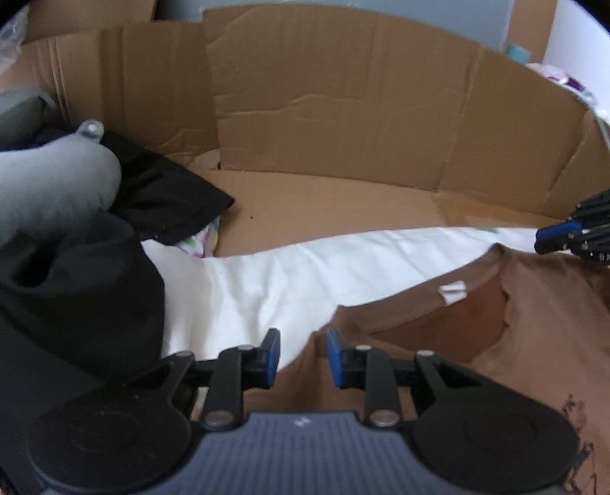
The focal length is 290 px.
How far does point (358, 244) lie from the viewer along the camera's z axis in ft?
0.787

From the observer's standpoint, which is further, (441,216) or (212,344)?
(441,216)

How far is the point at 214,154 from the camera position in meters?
0.352

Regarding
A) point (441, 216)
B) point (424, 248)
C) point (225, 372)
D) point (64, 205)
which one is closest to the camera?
point (225, 372)

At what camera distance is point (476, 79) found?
0.791ft

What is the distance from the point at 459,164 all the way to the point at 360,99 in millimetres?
163

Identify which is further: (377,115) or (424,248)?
(377,115)

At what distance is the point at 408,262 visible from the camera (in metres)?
0.230

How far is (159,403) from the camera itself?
60mm

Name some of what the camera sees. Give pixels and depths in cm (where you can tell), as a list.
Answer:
- brown T-shirt [514, 335]: 18.8 cm
- white sheet [266, 289]: 20.9 cm
- grey neck pillow [50, 187]

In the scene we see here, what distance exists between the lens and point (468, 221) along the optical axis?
0.983 ft

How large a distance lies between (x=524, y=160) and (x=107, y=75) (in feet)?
1.870

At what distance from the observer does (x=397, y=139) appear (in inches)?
13.23

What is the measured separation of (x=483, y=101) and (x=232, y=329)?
382 mm

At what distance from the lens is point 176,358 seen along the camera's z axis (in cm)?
8.7

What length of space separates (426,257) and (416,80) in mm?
225

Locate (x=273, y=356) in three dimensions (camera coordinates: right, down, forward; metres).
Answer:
(-0.012, 0.035, 0.109)

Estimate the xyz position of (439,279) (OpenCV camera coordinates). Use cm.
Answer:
(11.4, 0.9, 21.7)
